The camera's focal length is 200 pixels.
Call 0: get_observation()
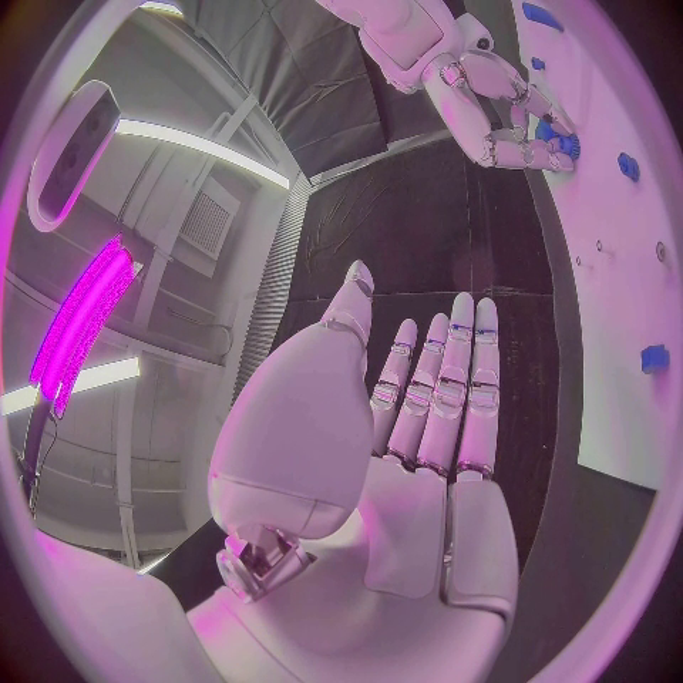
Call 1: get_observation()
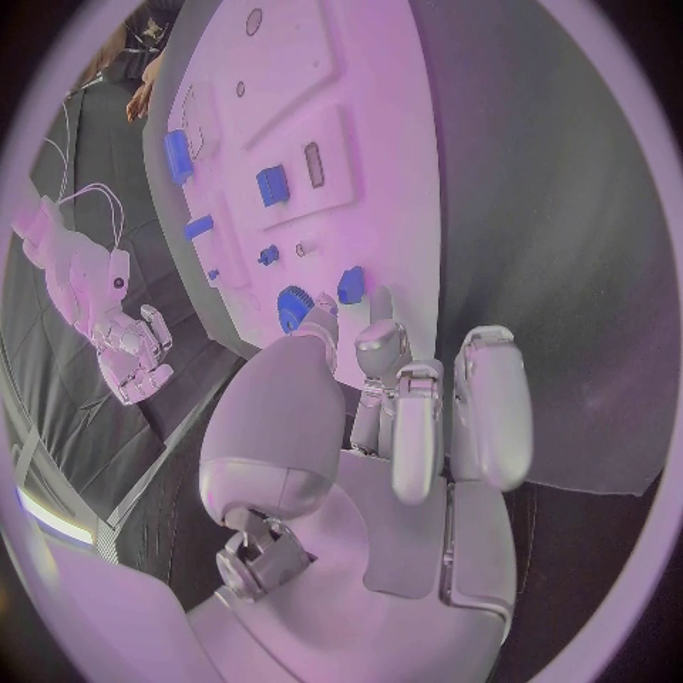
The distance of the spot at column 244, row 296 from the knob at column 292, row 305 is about 14 centimeters.
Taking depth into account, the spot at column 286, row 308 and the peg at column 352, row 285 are 10 centimeters apart.
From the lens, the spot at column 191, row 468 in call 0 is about 147 centimeters away.
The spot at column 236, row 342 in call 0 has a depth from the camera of 176 centimeters.
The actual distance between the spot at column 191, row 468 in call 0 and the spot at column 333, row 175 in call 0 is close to 258 centimeters.
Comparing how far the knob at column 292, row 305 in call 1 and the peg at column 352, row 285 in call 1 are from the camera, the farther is the knob.
